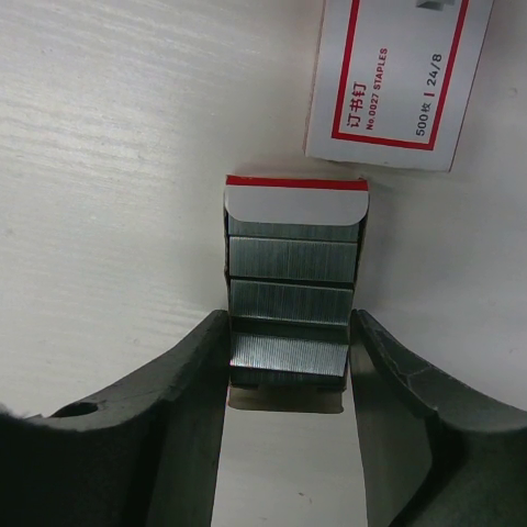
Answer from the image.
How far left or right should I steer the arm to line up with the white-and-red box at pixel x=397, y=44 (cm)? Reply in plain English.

For the fingers to line up with the white-and-red box at pixel x=397, y=44, the hand should shift 2.6 centimeters to the right.

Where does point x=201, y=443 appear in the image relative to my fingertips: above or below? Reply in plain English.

In the image, point x=201, y=443 is below the fingertips.

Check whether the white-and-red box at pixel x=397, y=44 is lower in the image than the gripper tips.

No.

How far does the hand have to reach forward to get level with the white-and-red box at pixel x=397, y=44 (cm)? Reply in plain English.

In the pointing direction, the distance still to close between the jaws and the white-and-red box at pixel x=397, y=44 is 2.8 centimeters.

